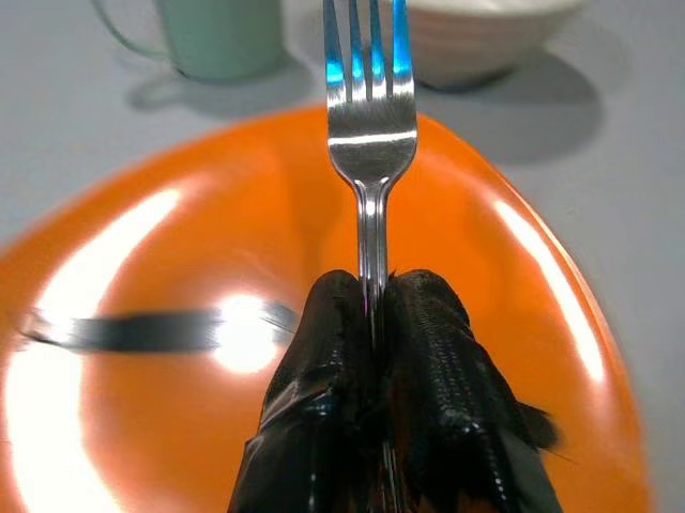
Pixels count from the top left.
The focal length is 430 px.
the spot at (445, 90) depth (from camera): 10.7 in
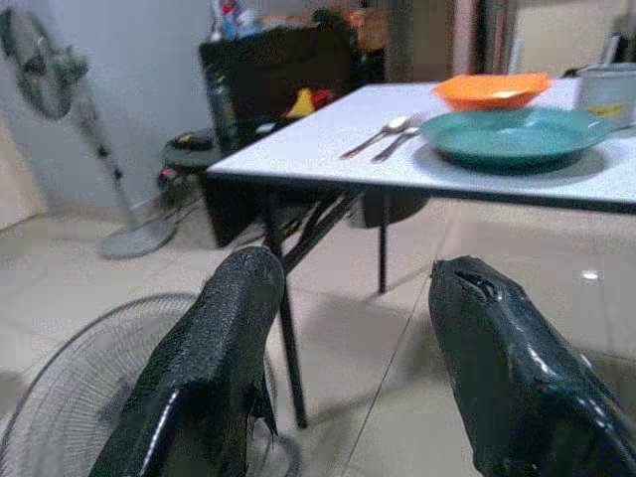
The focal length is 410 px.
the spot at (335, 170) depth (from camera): 23.1 in
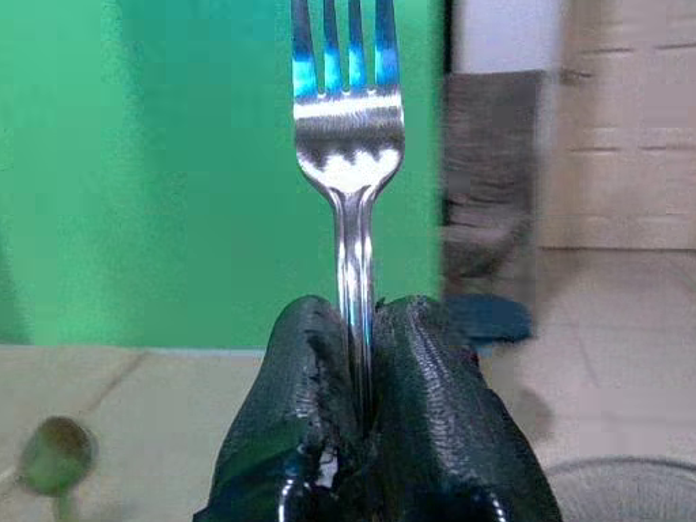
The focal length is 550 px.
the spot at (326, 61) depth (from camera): 4.6 in
